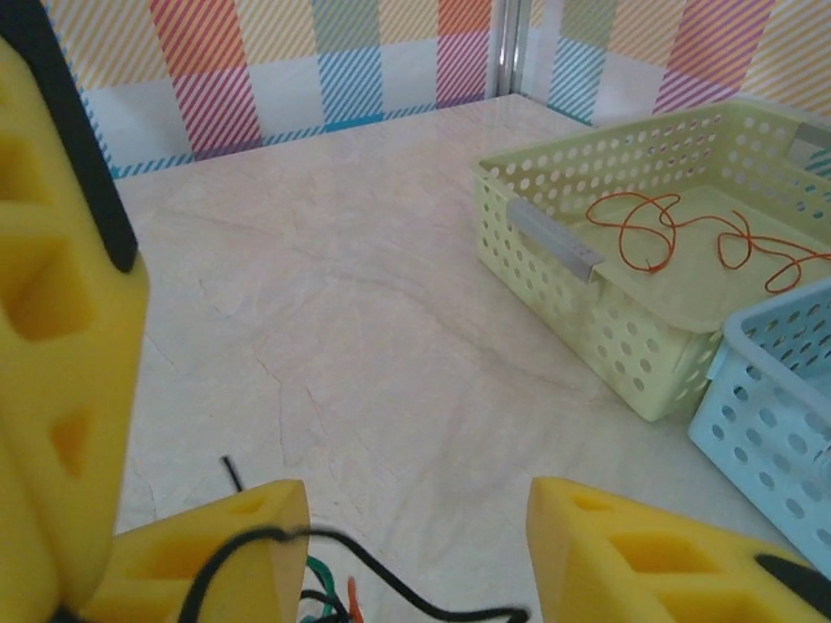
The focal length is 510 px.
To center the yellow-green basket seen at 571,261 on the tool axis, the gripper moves 0.087 m to the right and 0.026 m down.
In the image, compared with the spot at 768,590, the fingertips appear higher.
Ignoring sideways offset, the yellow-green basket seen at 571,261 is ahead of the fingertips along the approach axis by 0.197 m.
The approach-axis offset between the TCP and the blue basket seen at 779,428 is 0.107 m.
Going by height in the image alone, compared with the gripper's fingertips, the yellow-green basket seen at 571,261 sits higher.
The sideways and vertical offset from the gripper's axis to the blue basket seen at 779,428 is 0.158 m to the right and 0.069 m down.
